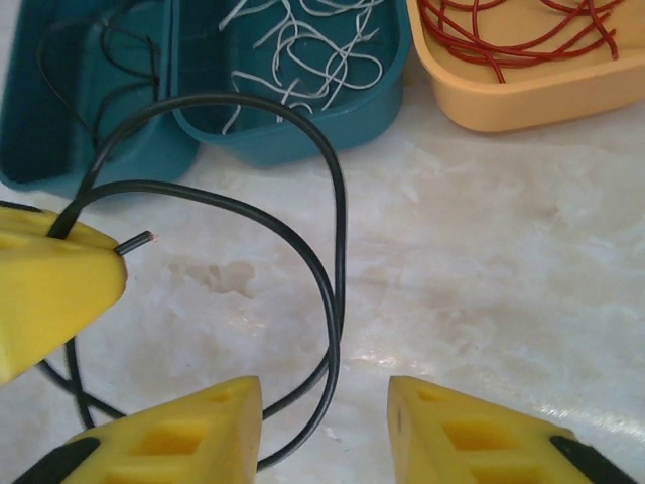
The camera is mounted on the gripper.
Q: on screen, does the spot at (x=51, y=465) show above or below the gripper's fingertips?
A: below
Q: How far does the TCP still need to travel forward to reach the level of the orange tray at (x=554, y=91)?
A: 15.2 centimetres
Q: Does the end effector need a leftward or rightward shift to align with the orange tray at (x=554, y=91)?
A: right
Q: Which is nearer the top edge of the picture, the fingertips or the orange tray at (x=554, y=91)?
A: the orange tray at (x=554, y=91)
